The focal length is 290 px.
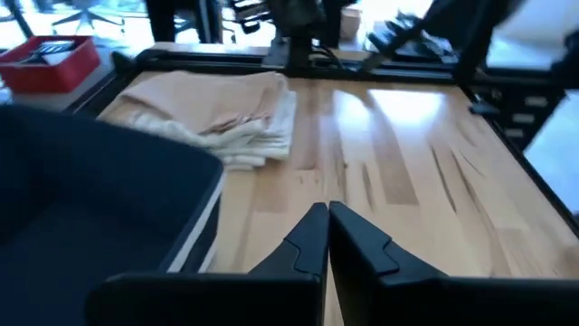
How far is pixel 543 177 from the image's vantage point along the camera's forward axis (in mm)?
426

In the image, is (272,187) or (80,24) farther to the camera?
(80,24)

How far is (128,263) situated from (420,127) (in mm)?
473

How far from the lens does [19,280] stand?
296 mm

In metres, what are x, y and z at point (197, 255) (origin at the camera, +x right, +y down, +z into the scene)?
(-0.079, 0.075, 0.245)

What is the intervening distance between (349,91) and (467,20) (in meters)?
0.302

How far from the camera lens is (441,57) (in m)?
0.713

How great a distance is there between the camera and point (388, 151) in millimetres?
455

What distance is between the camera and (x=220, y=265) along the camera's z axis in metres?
0.315

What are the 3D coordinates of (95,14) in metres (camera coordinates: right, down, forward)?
(-1.880, -1.443, 2.770)

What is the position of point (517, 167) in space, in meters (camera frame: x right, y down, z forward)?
(0.339, 0.003, 0.436)

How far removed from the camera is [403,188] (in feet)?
1.313

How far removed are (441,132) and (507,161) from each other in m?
0.104

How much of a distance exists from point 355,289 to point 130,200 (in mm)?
336

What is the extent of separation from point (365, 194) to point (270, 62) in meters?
0.433

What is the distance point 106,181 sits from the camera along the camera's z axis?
1.117 feet

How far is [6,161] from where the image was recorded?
1.126 feet

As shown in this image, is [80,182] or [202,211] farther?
[80,182]

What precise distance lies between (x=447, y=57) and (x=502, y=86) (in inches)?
5.52

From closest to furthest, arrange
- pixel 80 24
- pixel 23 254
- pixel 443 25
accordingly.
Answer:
pixel 23 254
pixel 443 25
pixel 80 24

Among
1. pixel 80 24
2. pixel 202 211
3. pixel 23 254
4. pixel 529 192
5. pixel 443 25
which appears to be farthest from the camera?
pixel 80 24

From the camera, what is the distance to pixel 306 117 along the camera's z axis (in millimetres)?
527

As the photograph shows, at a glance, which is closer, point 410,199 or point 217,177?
point 217,177
